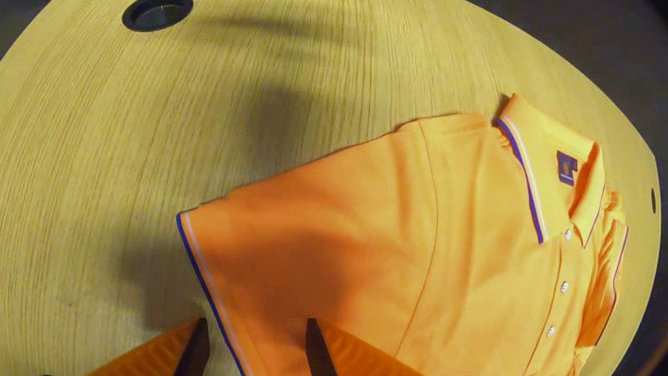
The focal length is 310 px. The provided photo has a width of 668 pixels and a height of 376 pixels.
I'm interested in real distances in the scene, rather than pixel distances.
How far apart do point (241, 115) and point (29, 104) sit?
0.164 meters

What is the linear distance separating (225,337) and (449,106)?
8.43 inches

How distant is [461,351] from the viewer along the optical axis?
0.150m

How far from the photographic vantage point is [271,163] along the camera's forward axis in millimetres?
158

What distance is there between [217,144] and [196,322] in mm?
108

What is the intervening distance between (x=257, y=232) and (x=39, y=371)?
198 mm

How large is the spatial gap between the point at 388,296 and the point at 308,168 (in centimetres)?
9.1

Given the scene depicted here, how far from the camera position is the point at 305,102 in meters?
0.170

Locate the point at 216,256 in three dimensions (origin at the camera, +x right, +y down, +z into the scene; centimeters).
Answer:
(-5.7, 3.9, 13.7)

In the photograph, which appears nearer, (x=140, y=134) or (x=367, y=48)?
(x=140, y=134)

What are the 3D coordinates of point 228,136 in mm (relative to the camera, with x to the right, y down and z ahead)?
(-56, -32, 155)

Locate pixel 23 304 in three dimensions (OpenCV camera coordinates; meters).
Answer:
(-0.188, 0.087, 0.098)

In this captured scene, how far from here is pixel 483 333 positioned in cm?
15.4

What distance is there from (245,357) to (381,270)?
0.294 feet

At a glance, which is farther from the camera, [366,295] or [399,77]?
[399,77]

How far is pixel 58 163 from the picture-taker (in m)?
0.125

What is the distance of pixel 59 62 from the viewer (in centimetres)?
13.5

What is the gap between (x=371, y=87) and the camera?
183 mm

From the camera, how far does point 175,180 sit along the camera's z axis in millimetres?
143

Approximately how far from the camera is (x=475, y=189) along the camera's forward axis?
16.8cm

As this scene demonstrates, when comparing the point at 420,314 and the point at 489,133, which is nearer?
the point at 420,314
